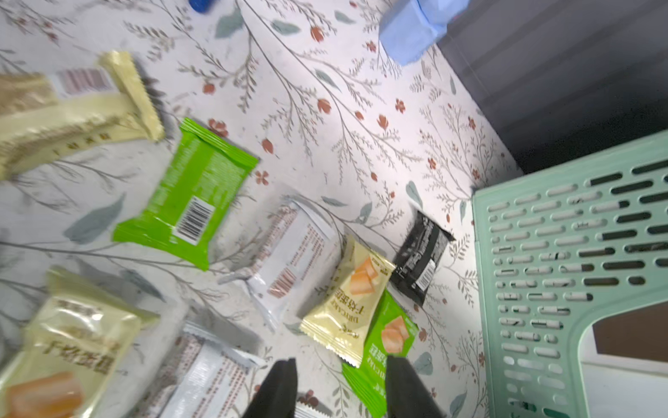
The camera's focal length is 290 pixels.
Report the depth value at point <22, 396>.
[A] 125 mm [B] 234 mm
A

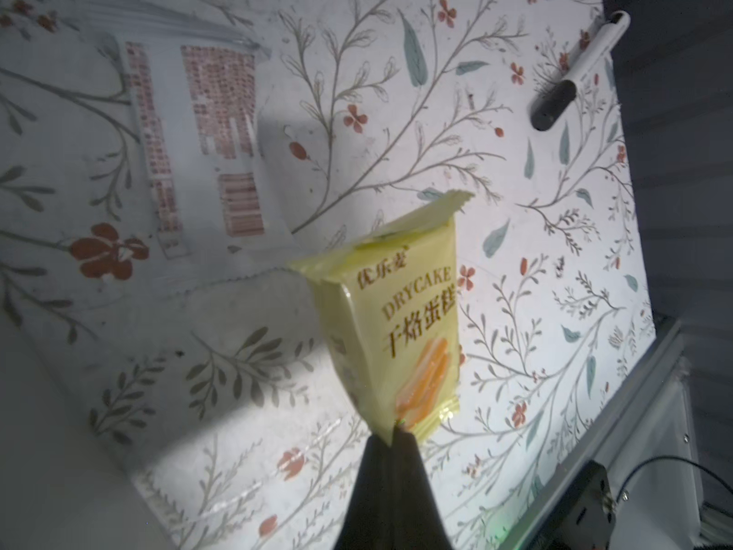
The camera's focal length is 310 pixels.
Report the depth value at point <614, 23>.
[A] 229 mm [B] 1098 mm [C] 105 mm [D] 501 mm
A

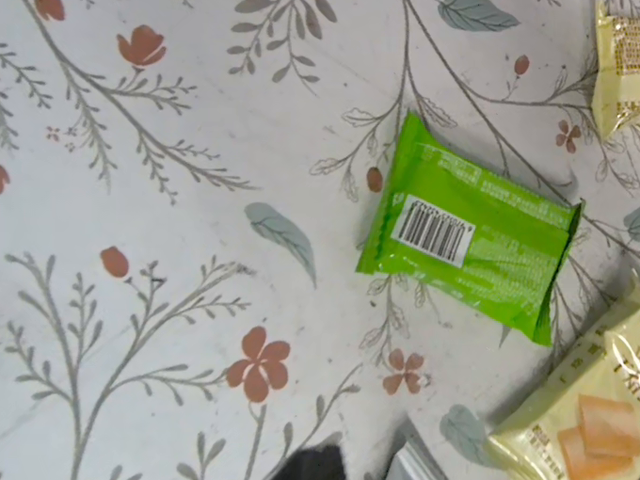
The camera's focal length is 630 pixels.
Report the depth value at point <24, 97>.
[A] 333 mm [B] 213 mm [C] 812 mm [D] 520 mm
B

